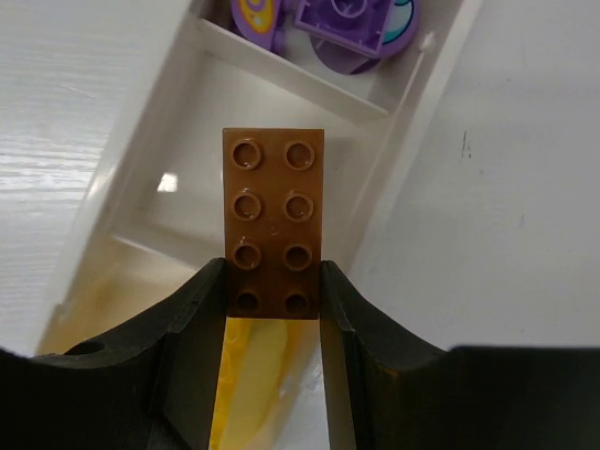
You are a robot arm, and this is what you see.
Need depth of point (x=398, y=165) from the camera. approximately 15.7 centimeters
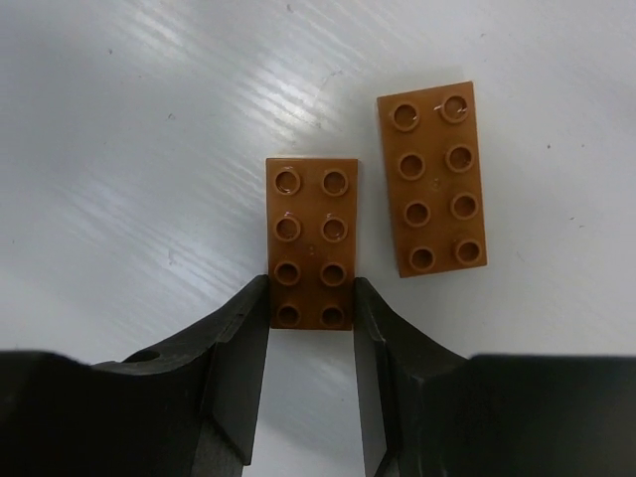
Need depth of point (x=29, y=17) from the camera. approximately 13.1 centimeters
